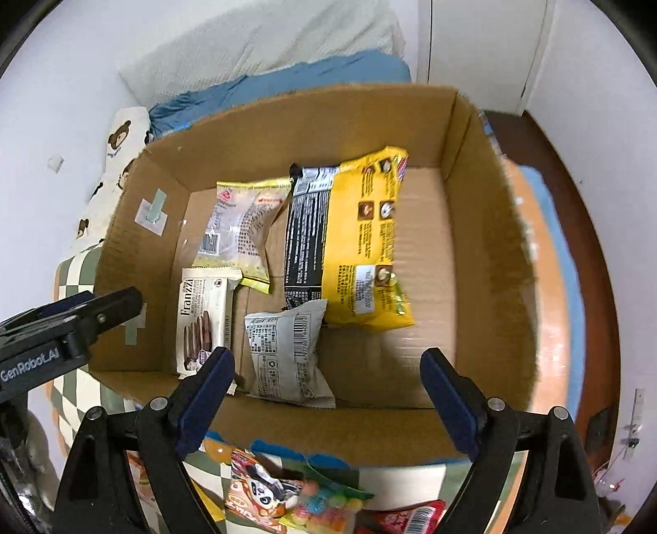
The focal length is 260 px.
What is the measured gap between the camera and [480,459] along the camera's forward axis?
0.145ft

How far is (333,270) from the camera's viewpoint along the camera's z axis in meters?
0.20

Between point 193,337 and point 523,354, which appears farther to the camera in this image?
point 193,337

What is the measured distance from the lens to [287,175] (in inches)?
10.31

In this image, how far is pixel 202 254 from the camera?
235 mm

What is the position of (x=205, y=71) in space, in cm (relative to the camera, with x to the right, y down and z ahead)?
(-64.1, -104.6, 95.1)

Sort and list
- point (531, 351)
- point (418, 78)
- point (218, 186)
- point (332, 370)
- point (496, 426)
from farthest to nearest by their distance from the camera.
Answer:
point (418, 78) > point (218, 186) > point (332, 370) > point (531, 351) > point (496, 426)

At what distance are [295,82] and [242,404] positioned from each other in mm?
1185

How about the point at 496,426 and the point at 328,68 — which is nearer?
the point at 496,426

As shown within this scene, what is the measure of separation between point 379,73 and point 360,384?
115.0cm

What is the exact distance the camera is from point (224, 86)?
99.4cm

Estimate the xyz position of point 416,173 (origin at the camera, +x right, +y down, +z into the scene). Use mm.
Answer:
(89, -95, 238)

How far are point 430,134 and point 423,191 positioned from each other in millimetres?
56

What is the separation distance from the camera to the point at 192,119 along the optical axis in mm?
942

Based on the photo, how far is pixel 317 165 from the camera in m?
0.25

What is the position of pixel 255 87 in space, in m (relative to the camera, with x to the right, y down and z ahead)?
(-0.329, -0.836, 0.947)

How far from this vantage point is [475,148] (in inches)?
5.91

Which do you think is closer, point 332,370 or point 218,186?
point 332,370

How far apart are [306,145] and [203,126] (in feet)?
0.33

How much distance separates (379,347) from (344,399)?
0.05m

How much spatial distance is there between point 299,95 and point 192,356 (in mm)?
250

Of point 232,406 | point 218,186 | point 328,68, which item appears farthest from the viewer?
point 328,68

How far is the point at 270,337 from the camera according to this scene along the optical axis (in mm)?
197
